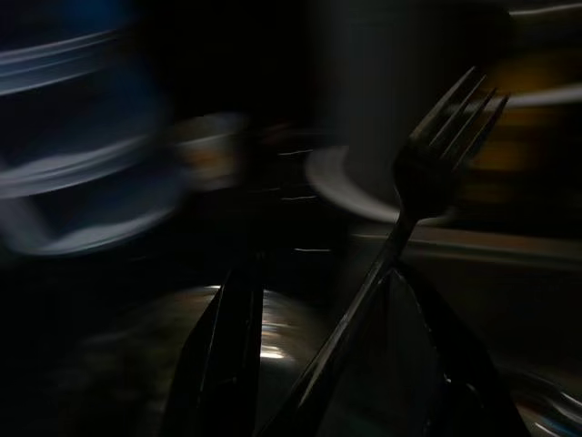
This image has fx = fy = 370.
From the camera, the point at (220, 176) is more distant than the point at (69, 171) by 11.2 centimetres.
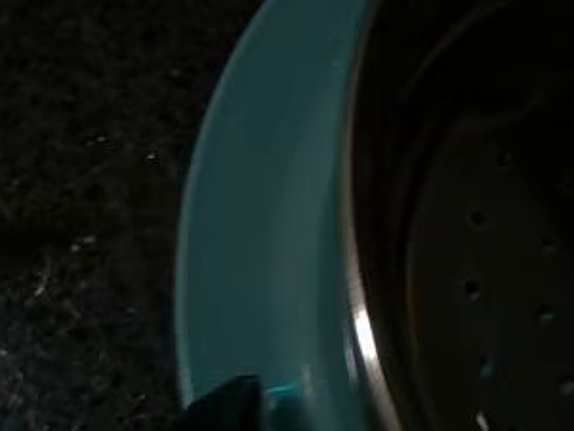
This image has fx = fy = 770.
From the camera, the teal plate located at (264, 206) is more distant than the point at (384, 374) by 4.4 centimetres.
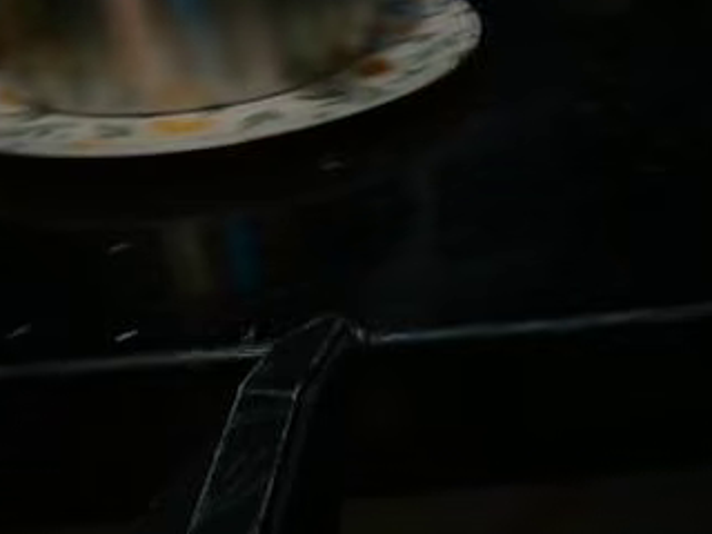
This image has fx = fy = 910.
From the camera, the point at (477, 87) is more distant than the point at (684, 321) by 11.9 centimetres.
